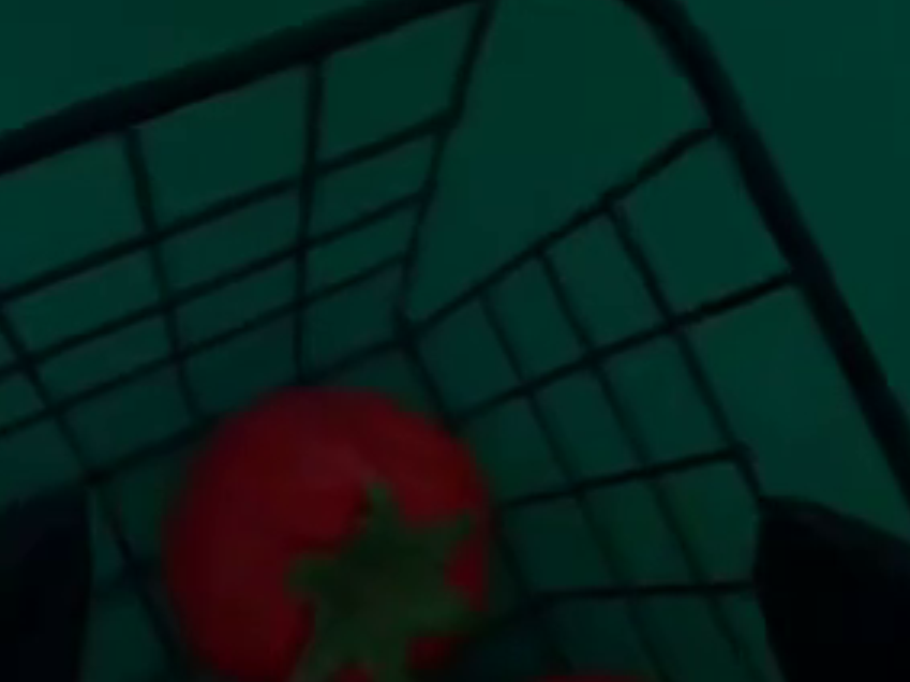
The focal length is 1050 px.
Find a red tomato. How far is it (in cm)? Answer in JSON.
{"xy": [332, 509], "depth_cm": 19.8}
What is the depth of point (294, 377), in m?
0.266
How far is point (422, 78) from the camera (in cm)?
28.3
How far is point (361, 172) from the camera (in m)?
0.276
